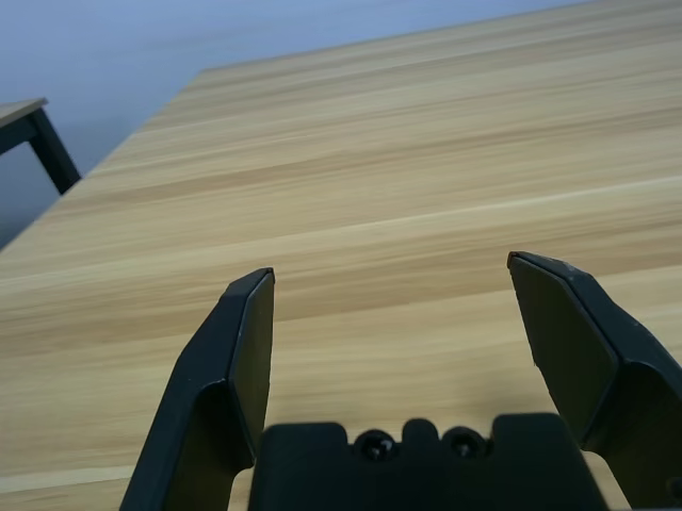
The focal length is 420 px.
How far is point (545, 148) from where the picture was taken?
32.0cm

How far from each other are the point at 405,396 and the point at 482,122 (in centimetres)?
28.7

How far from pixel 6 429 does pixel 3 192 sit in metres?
1.049

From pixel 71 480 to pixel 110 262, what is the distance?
0.548ft

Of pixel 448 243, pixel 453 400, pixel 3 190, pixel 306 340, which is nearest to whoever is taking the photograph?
pixel 453 400

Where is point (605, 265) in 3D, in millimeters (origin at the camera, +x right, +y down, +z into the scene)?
(131, 4, 207)

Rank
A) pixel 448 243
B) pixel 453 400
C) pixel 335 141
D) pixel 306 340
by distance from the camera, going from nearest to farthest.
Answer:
pixel 453 400, pixel 306 340, pixel 448 243, pixel 335 141

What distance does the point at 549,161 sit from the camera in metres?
0.304

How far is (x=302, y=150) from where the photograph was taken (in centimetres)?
38.9

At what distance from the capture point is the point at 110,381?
20.6 cm

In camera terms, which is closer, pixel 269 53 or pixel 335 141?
pixel 335 141

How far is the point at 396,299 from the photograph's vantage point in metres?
0.215

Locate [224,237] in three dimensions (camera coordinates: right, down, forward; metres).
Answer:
(-0.083, -0.014, 0.299)

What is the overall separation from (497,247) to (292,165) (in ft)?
0.667

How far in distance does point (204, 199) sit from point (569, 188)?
0.906 feet

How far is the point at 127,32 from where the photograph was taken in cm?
72.0

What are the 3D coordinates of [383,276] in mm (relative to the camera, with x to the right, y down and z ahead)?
(23, 10, 231)

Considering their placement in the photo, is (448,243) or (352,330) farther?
(448,243)

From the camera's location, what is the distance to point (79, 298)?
0.876ft

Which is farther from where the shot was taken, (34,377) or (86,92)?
(86,92)

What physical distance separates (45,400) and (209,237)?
0.140 meters

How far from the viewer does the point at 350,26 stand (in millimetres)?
683

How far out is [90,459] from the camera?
6.74 inches
